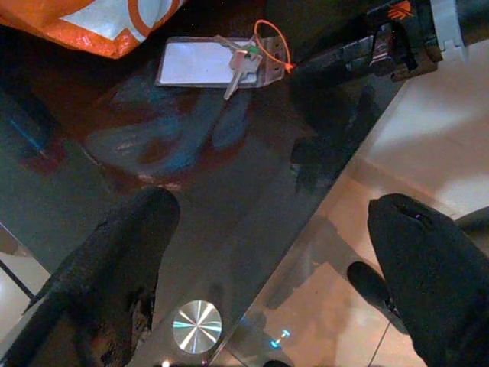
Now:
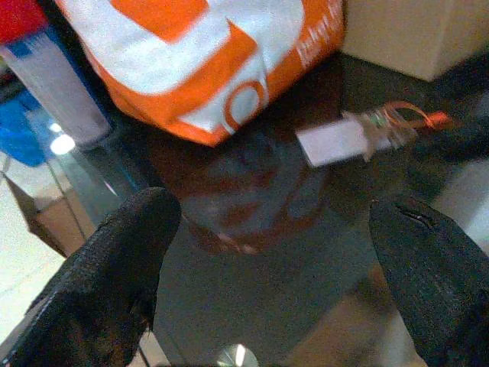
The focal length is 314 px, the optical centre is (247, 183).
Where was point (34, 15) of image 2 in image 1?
out of view
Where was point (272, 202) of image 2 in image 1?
[199, 131]
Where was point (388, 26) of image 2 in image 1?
out of view
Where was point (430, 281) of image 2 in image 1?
on the gripper
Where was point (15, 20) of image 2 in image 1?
out of view
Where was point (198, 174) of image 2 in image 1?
[100, 101]
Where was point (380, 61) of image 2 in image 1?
out of view
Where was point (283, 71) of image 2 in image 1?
out of view
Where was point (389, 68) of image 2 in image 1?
out of view
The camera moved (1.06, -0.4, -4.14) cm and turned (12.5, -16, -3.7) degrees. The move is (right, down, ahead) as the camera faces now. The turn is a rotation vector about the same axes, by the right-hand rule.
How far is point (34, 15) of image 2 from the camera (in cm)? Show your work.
In image 1: out of view, so can't triangulate
Depth ≈ 33.7 cm
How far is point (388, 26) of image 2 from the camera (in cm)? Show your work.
In image 1: out of view, so can't triangulate
Depth ≈ 38.0 cm
